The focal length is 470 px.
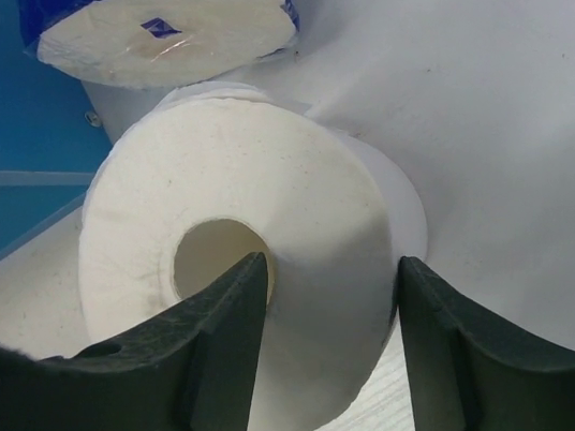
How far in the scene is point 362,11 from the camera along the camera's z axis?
226 millimetres

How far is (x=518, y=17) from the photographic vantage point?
0.200 m

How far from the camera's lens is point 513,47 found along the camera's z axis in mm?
202

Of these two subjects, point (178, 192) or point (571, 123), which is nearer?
point (178, 192)

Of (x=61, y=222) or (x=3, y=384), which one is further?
(x=61, y=222)

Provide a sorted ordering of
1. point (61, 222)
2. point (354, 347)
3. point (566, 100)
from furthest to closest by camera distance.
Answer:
point (61, 222) > point (566, 100) > point (354, 347)

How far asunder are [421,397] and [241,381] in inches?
1.64

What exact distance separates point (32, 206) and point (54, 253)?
0.103 ft

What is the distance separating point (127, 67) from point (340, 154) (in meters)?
0.130

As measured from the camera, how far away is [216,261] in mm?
155

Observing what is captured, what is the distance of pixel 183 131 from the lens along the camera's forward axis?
148 mm

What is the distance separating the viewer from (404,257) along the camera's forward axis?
135 millimetres

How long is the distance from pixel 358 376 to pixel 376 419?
0.401ft

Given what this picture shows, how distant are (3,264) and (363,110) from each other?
0.250m

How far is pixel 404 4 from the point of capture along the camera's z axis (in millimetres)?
219

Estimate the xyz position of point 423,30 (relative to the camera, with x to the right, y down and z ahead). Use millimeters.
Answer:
(66, -89, 216)

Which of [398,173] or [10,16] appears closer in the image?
[398,173]

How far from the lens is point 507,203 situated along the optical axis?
20.8 cm

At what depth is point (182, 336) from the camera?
83 mm

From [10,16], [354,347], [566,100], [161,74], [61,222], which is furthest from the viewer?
[61,222]

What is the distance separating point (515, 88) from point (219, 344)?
0.600 feet

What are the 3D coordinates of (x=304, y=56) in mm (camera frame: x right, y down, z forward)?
(9, -82, 238)

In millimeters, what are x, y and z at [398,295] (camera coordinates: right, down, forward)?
(33, 23, 134)
